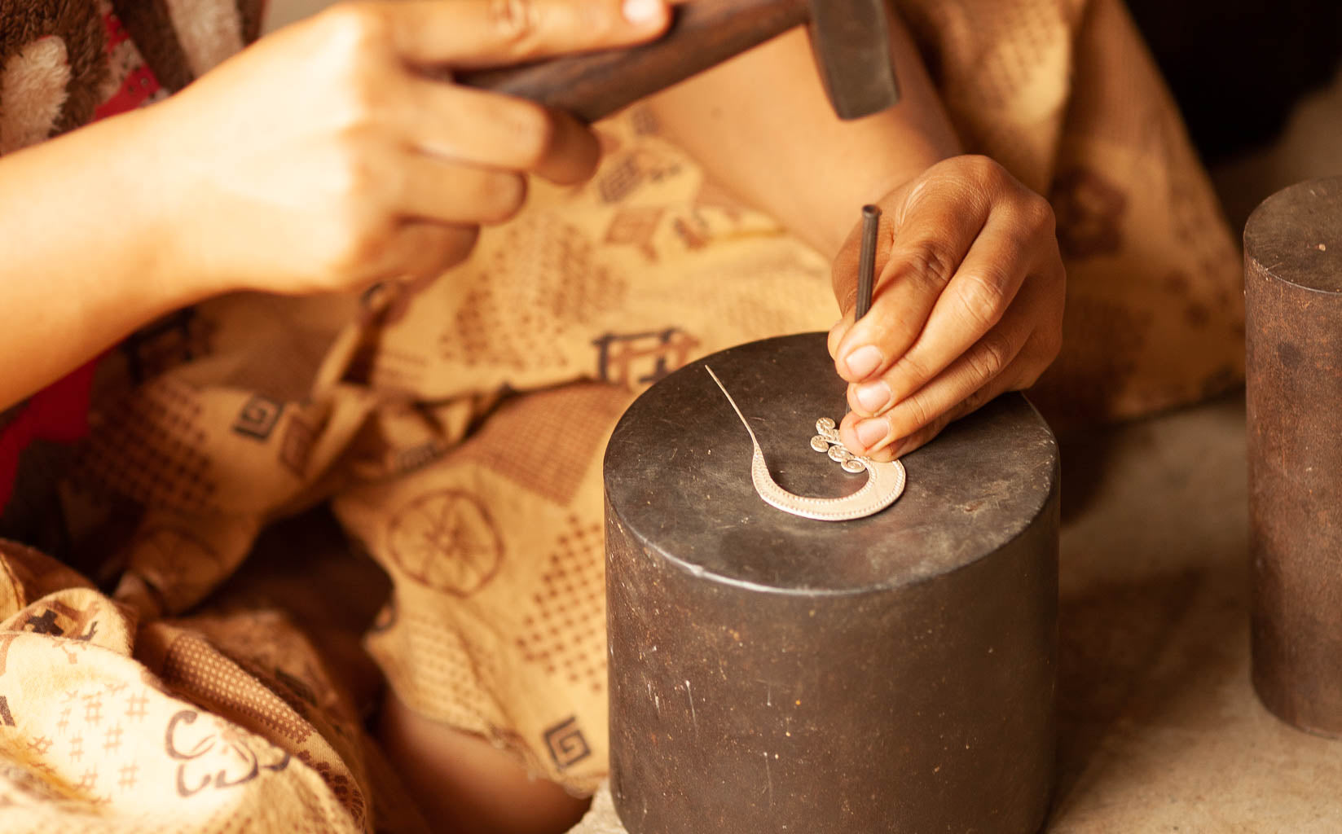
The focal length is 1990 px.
Relative to the camera, the curved silver jewelry sits at a depth of 58 cm.
